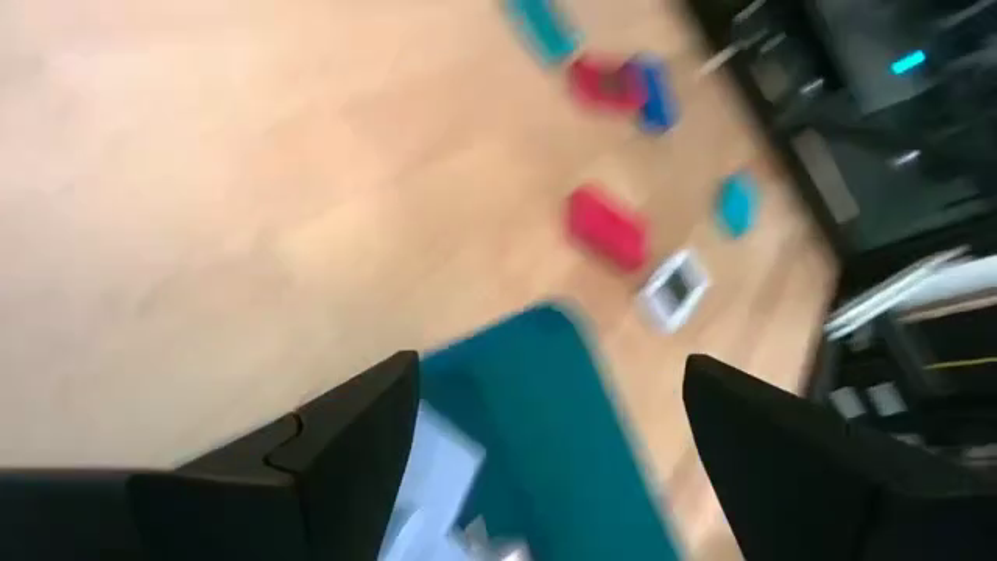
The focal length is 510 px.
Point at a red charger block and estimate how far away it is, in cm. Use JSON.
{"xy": [603, 226], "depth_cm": 32.8}
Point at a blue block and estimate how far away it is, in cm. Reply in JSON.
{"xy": [659, 111], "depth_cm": 42.9}
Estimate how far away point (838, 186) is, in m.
0.608
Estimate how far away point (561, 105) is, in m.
0.368
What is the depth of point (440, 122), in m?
0.287
